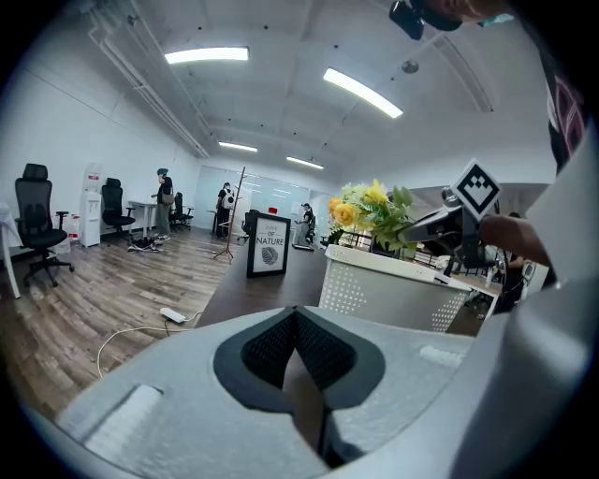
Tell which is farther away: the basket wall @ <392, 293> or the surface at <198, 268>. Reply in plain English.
Measured from the camera, the farther of the basket wall @ <392, 293> and the surface at <198, 268> is the surface at <198, 268>.
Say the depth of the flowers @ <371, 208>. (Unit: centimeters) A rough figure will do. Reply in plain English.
The z-distance from the camera to the flowers @ <371, 208> is 24cm.
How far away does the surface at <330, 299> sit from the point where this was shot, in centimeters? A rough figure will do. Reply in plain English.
The surface at <330, 299> lies at roughly 27cm from the camera.
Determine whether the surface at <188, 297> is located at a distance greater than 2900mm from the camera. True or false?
False
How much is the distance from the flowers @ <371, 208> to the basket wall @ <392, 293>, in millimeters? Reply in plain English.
The vector from the flowers @ <371, 208> to the basket wall @ <392, 293> has a length of 170mm.
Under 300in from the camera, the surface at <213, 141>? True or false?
True
